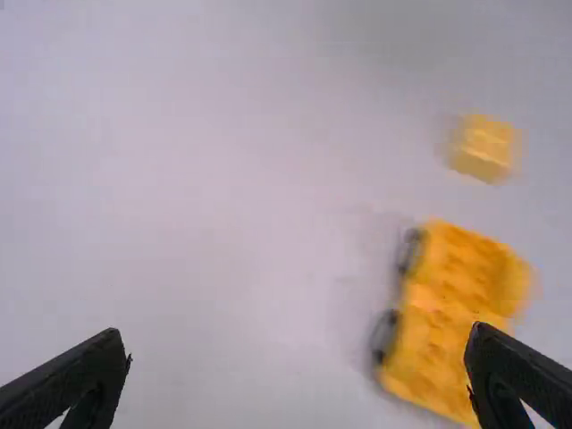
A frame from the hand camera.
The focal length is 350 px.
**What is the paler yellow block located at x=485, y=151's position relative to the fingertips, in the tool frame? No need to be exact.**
12 centimetres to the right, 1 centimetre up, 15 centimetres forward

